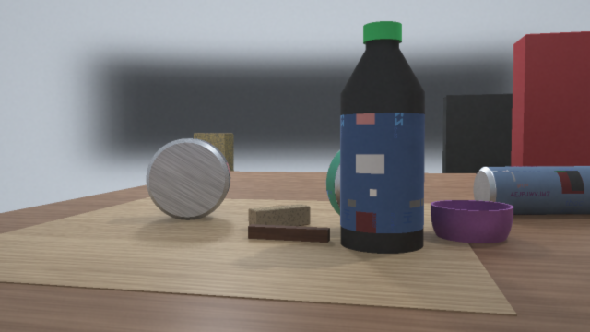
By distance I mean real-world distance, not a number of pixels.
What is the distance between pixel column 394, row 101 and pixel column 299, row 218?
17 cm
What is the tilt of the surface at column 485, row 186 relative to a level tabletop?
89 deg
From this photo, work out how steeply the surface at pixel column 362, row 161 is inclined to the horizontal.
90 deg
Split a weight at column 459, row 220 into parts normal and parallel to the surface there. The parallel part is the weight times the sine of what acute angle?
86 deg
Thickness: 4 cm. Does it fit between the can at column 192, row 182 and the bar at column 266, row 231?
yes
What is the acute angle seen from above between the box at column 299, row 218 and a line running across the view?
30 deg
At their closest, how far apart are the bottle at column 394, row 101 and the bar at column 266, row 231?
1 cm
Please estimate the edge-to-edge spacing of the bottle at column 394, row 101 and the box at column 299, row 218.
7 cm
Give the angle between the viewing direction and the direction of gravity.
87 deg
